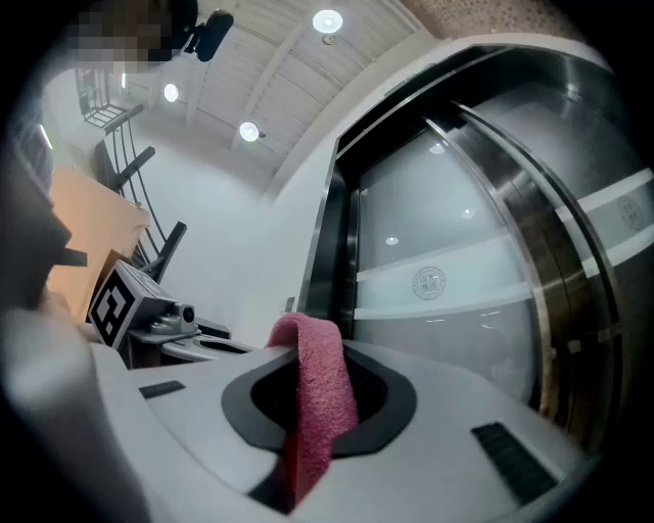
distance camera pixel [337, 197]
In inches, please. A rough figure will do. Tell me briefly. The distance between the lens and pixel [337, 197] is 42 in.
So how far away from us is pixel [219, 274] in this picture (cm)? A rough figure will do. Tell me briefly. Measured from the camera, pixel [219, 274] is 310 cm away.
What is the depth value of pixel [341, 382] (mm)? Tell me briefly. The camera sees pixel [341, 382] at a depth of 67 mm.
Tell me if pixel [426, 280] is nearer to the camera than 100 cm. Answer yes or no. yes
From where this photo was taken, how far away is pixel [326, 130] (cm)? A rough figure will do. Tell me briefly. Relative to the camera, pixel [326, 130] sits at a depth of 290 cm.
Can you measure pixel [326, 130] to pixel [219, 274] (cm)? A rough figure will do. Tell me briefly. The real-world distance between pixel [326, 130] and pixel [219, 274] is approximately 413 cm.
